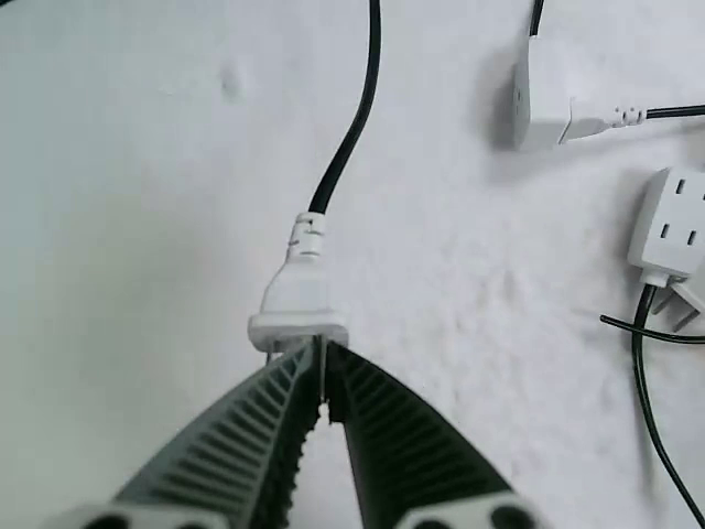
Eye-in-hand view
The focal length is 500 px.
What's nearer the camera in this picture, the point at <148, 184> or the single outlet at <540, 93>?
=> the single outlet at <540, 93>
